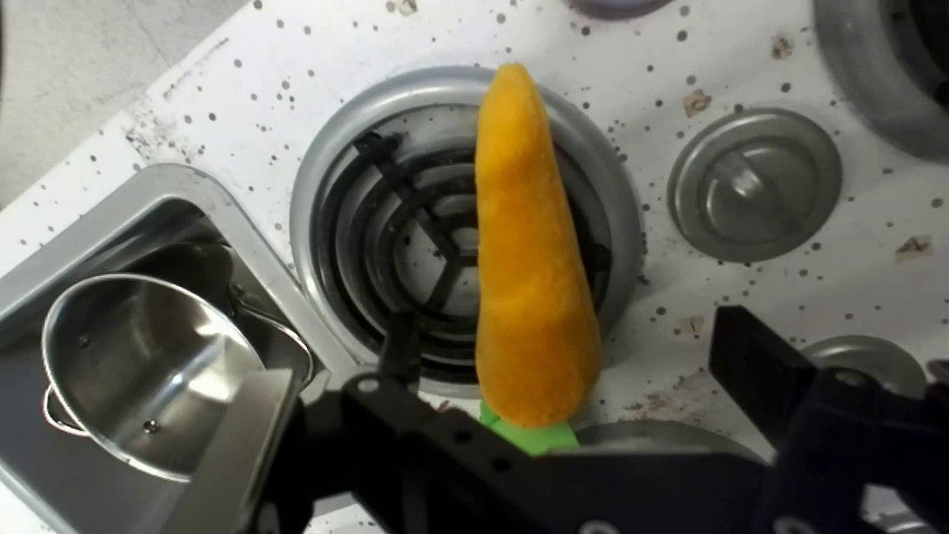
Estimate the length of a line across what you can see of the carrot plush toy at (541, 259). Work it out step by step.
Real size: about 3.4 cm
Endpoints: (478, 259), (582, 259)
Size in pixels = 582 - 478 = 104 px
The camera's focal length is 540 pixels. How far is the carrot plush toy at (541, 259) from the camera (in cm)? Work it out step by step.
Distance = focal length * real size / size in pixels = 540 * 3.4 / 104 = 17.7 cm
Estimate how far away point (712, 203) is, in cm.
18.5
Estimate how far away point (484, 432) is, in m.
0.09
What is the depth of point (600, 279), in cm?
19.8
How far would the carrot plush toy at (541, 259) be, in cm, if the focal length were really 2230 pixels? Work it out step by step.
Distance = focal length * real size / size in pixels = 2230 * 3.4 / 104 = 72.9 cm
